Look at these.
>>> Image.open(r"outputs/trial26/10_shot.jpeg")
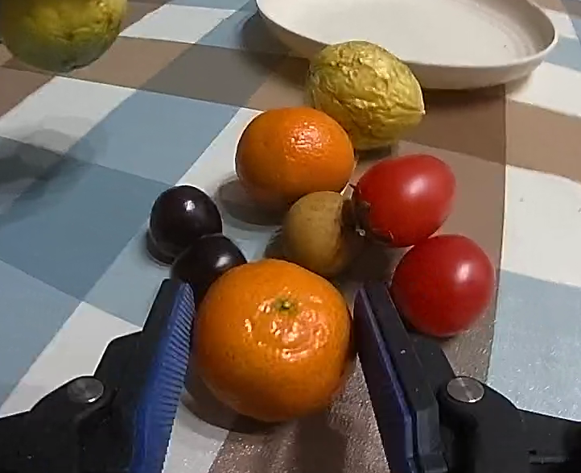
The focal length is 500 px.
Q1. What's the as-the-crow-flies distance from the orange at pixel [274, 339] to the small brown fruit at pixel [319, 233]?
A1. approx. 2.0 in

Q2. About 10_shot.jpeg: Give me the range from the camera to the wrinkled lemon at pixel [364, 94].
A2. approx. 7.6 in

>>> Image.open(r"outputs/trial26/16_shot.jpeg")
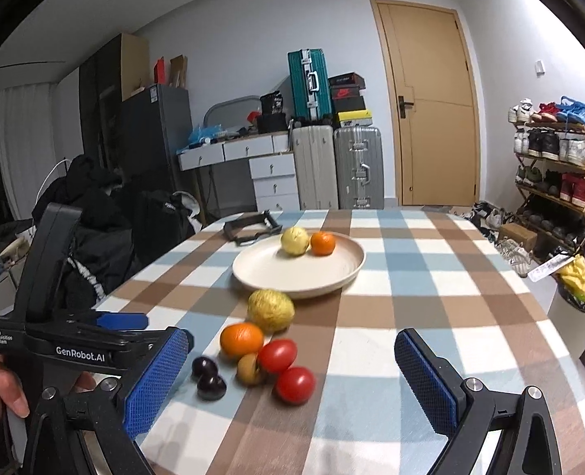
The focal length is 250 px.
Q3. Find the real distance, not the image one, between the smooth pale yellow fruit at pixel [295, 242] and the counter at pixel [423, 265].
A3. approx. 8.7 in

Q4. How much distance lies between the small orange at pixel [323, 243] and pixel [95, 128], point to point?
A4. approx. 132.6 in

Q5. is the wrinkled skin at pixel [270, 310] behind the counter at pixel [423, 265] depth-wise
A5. no

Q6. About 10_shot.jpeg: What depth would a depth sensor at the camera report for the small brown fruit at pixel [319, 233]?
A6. approx. 6.2 in

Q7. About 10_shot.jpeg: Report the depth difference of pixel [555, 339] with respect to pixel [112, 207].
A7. approx. -1.8 in

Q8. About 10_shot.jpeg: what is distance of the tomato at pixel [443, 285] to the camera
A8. approx. 5.5 in

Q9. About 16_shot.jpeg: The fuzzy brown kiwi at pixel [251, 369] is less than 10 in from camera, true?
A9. yes

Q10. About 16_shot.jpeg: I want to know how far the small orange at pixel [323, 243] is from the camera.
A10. approx. 16.9 in

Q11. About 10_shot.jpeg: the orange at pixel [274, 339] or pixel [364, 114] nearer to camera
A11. the orange at pixel [274, 339]

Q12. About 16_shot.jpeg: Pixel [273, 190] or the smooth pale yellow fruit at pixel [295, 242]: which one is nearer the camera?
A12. the smooth pale yellow fruit at pixel [295, 242]

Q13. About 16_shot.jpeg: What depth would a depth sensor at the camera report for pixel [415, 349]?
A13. approx. 3.4 in

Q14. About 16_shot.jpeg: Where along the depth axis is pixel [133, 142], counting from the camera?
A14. approx. 85.2 in

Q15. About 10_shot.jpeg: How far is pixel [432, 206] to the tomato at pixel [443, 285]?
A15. approx. 1.0 in

